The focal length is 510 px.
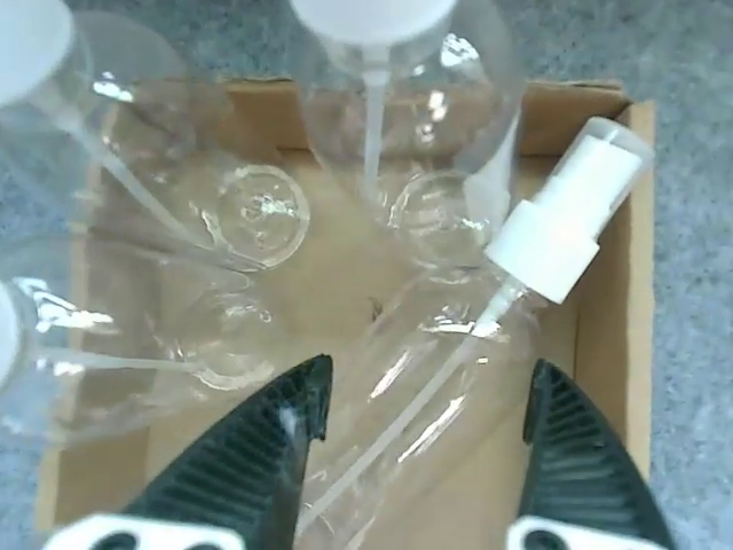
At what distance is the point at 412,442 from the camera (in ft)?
0.538

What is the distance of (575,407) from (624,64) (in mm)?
123

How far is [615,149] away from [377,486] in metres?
0.119

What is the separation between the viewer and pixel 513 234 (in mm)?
122

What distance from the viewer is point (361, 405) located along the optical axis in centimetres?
16.8

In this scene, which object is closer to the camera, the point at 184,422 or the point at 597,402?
the point at 597,402

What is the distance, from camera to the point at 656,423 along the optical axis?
157mm

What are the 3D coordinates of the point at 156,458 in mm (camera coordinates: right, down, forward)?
(-75, 62, 175)

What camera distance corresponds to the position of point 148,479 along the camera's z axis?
17.6cm

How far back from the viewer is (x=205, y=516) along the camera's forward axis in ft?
0.260

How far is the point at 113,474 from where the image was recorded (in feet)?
0.526

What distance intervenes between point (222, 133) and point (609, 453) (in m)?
0.143

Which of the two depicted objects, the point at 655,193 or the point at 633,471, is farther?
the point at 655,193

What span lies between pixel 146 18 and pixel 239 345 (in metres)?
0.130

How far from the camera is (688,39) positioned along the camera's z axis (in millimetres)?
169

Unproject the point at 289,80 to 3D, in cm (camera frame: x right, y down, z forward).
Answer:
(-2.5, -5.4, 14.4)

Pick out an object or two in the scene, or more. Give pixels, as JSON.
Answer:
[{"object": "slanted bottle", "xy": [401, 425]}]

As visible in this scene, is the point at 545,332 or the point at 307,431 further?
the point at 545,332
